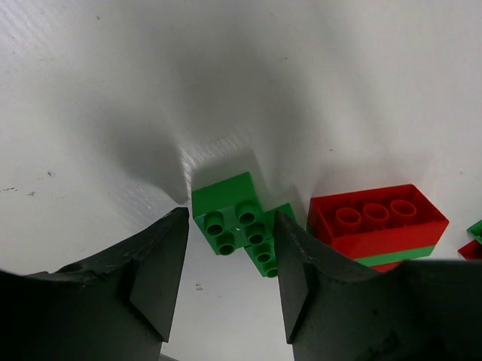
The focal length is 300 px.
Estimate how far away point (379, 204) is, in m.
0.165
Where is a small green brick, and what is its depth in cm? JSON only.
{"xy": [228, 214], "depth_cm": 13.8}
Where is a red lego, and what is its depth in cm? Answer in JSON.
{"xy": [364, 223], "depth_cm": 15.9}
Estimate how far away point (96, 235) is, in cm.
15.9
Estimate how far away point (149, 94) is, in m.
0.118
